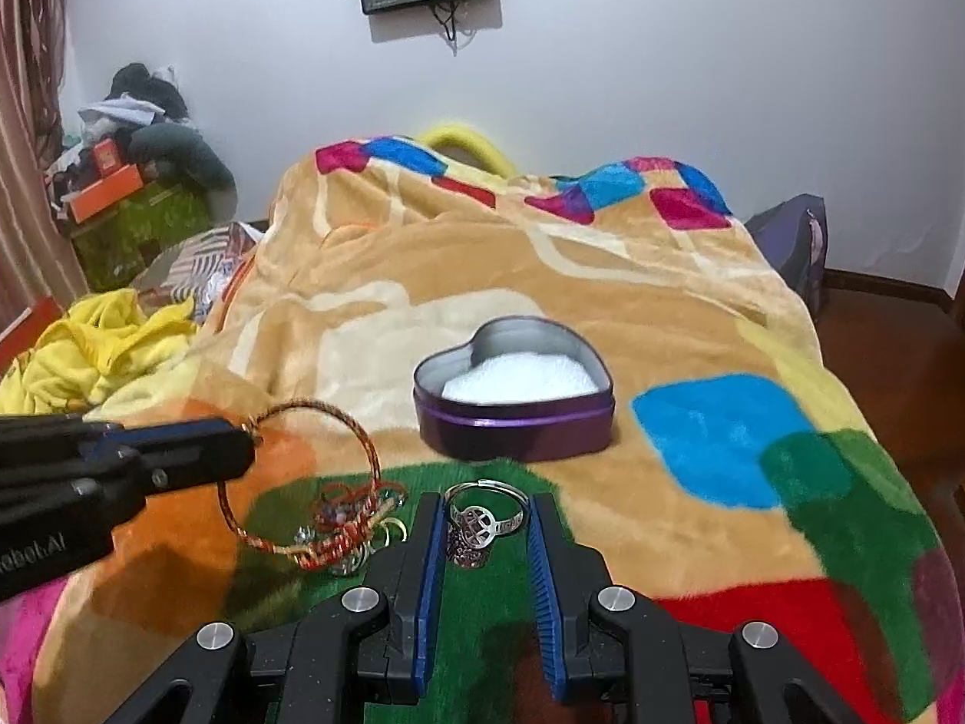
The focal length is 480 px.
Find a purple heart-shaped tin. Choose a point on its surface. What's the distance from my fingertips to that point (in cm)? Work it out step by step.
Where the fingertips would meet: at (480, 523), depth ≈ 12.9 cm
Purple heart-shaped tin: at (516, 406), depth ≈ 21.1 cm
Ahead = object depth - fingertip depth = 21.1 - 12.9 = 8.2 cm
Right of the fingertips ≈ 1.7 cm
Down from the fingertips ≈ -3.0 cm
Distance = √(ahead² + right² + down²) = √(8.2² + 1.7² + (-3.0)²) = 8.9 cm
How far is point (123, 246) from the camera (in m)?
1.27
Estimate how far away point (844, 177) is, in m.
1.14
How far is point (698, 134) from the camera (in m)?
1.21
